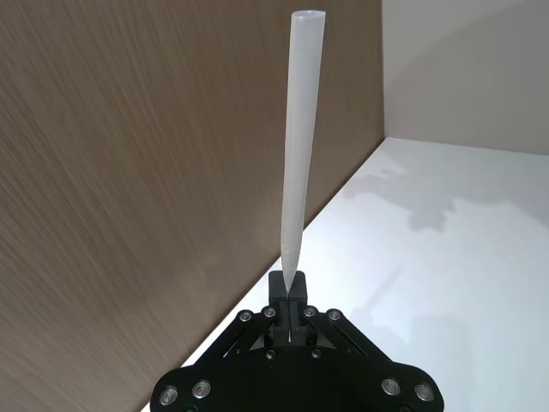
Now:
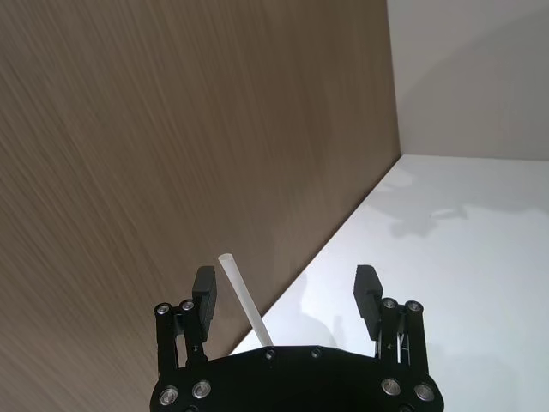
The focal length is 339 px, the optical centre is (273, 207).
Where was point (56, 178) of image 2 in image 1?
[24, 169]
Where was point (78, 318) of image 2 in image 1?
[52, 310]
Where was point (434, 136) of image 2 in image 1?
[418, 122]
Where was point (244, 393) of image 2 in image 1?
on the gripper
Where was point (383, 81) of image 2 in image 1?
[371, 64]
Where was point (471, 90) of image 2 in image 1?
[458, 78]
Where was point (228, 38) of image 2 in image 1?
[212, 16]
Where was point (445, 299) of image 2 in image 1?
[417, 289]
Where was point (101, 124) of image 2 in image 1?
[73, 110]
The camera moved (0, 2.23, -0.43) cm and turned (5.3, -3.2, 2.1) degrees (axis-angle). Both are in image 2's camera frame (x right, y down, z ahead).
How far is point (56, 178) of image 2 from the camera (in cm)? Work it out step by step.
In image 1: (24, 169)
Lens distortion: small
Corrected for the turn = (24, 169) rotated by (-5.3, 3.2, -2.1) degrees = (53, 210)
Parallax in y = 210 - 178 = 32 px
Pixels from centre = 210 - 207 = 3 px
Depth = (focal length * move down - pixels from centre * move ahead) / parallax = (339 * 2.23 - 3 * (-0.43)) / 32 = (755.97 - (-1.29)) / 32 = 757.26 / 32 = 23.7 cm
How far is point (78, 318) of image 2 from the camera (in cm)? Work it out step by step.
In image 1: (52, 310)
Lens distortion: small
Corrected for the turn = (52, 310) rotated by (-5.3, 3.2, -2.1) degrees = (76, 349)
Parallax in y = 349 - 318 = 31 px
Pixels from centre = 349 - 207 = 142 px
Depth = (focal length * move down - pixels from centre * move ahead) / parallax = (339 * 2.23 - 142 * (-0.43)) / 31 = (755.97 - (-61.06)) / 31 = 817.03 / 31 = 26.4 cm
